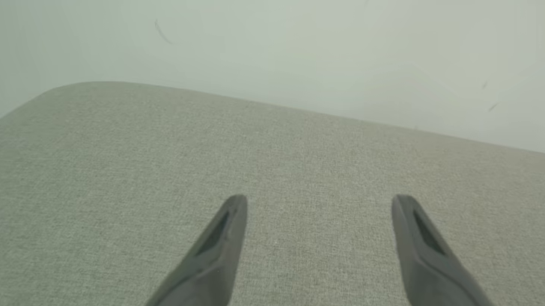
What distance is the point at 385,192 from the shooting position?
318 millimetres

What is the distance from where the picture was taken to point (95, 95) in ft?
1.464

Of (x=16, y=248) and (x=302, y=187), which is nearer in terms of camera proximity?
(x=16, y=248)

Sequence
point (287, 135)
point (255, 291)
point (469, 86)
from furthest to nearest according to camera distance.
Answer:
point (469, 86) > point (287, 135) > point (255, 291)

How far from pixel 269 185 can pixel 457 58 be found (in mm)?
431

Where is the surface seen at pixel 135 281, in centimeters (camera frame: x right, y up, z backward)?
(-8.4, -7.9, -23.0)

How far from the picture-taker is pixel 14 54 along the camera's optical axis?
0.659 m

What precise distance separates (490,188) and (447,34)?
0.303m

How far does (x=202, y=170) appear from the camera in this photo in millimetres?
323

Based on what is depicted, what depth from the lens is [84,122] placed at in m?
0.385

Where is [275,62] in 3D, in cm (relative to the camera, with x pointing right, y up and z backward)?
(0.5, 14.7, -60.6)

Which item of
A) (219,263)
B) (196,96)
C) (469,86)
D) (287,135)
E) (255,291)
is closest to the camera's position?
(219,263)

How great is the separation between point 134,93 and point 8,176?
0.174 m

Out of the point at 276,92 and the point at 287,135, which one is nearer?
the point at 287,135

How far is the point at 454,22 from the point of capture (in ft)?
1.763

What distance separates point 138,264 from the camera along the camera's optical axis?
0.789 feet

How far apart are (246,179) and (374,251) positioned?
0.401 feet

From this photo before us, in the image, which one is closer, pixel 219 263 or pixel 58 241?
pixel 219 263

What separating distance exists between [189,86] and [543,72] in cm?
59.3

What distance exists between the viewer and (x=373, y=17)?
551 millimetres

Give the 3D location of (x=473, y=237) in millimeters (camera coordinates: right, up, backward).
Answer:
(164, -69, -281)

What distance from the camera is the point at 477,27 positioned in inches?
21.10

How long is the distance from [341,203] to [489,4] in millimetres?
433
